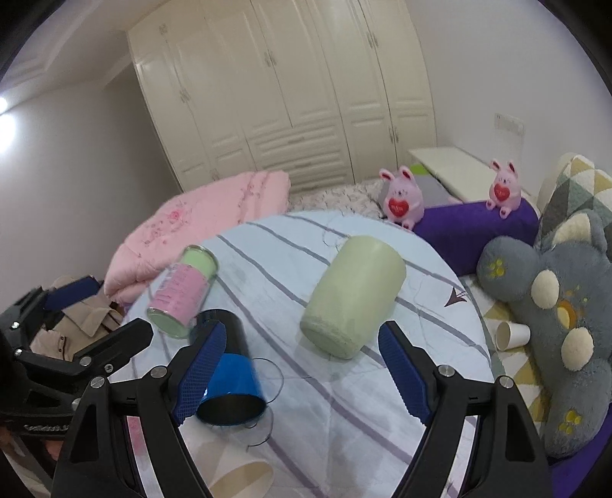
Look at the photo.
**Tell me the distance between the camera and the pale green cup located at (x=354, y=297). [cm] Round it. Format: JSON**
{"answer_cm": 20}

**Estimate the distance that separates the purple cushion located at (x=474, y=230) and the pale green cup located at (x=354, y=297). [cm] Round it. Format: JSON**
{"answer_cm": 54}

**Give an estimate of the distance between point (x=175, y=219) and point (x=181, y=362). [cm] Round it. Format: JSON**
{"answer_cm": 128}

**what's the real distance point (x=355, y=101) to point (x=243, y=320)
[cm] Round it. Format: JSON**
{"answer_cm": 184}

**Is the purple cushion located at (x=474, y=230) at less than 25 centimetres from the camera? Format: JSON**
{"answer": false}

